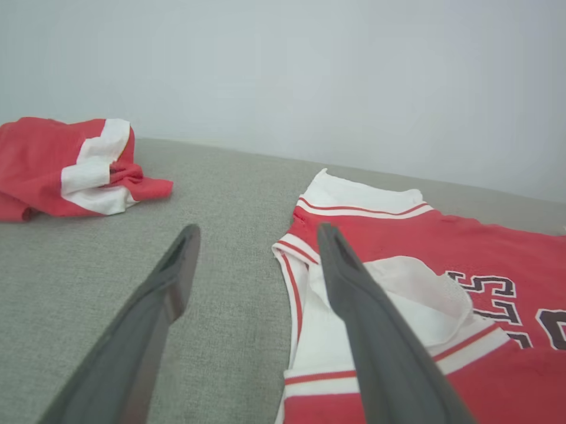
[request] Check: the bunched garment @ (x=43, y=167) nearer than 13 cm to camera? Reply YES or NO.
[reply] NO.
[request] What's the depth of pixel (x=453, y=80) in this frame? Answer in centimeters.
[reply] Roughly 57.5 cm.
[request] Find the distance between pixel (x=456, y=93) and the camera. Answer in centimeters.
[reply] 58.6 cm.
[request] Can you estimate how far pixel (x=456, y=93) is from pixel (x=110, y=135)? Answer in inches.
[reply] Somewhere around 24.3 in.
